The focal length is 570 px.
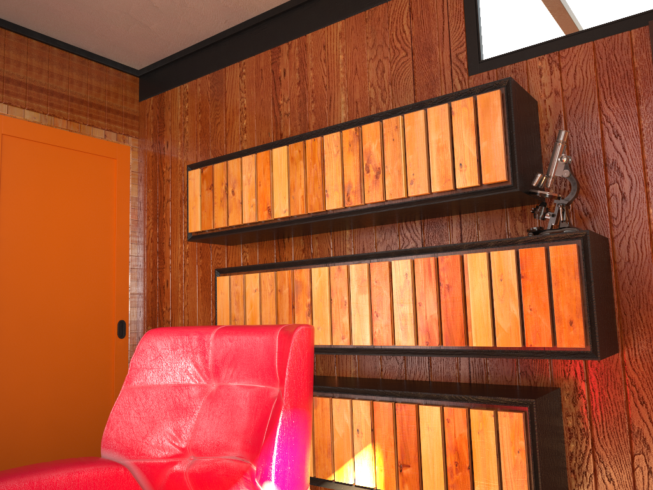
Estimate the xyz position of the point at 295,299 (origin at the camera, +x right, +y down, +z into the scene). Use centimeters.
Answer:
(-13, 23, 235)

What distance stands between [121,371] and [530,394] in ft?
8.05

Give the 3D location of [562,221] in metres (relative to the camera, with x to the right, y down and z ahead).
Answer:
(0.77, -0.08, 1.84)

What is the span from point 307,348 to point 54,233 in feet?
7.90

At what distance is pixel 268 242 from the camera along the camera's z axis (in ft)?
9.52

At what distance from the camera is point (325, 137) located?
2.32 meters

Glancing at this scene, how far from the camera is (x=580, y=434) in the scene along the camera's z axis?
1957mm

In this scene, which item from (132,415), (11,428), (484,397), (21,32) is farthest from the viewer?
(21,32)

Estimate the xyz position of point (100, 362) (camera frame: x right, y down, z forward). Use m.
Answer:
(-1.32, 0.69, 3.30)

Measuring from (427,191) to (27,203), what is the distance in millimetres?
2226

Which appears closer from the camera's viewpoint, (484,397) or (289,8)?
(484,397)

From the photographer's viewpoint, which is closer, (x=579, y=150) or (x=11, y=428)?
(x=579, y=150)

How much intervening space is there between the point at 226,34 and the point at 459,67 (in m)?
1.47

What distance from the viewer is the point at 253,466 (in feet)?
4.43

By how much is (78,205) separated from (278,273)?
155cm

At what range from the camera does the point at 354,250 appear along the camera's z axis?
258cm

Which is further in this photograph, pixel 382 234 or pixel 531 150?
pixel 382 234

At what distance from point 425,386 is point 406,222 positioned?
69 cm

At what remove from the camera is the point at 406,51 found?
98.2 inches

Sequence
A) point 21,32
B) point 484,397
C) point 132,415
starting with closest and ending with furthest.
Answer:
point 132,415 → point 484,397 → point 21,32

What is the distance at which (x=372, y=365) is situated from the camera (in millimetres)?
2477

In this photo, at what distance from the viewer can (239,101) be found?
10.2 ft

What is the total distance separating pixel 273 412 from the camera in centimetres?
132
